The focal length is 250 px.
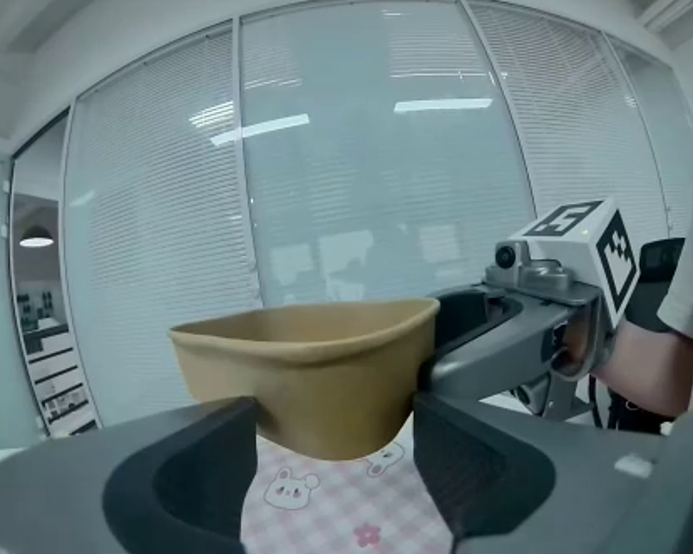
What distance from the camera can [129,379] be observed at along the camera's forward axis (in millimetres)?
929

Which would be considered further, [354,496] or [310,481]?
[310,481]

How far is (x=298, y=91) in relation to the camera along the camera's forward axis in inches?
33.63

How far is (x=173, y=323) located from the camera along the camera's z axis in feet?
2.971

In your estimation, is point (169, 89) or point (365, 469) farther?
point (169, 89)

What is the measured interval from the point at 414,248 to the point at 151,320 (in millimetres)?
1115

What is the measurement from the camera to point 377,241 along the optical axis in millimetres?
876

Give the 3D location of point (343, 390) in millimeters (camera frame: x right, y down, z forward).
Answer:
(-1, 36, 76)

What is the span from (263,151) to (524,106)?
1.128 meters

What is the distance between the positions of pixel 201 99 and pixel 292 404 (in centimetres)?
129.7

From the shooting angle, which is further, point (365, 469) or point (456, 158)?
point (456, 158)

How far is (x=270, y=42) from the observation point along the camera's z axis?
2.775 ft

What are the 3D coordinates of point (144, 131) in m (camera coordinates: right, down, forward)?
(-0.938, -0.681, 0.884)

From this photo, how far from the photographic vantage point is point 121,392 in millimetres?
934

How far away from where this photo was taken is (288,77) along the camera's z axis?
85.3 cm

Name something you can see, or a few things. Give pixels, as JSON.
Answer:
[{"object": "container", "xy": [305, 372]}]

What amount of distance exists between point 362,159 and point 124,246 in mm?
1091

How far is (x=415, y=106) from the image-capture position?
84.9cm
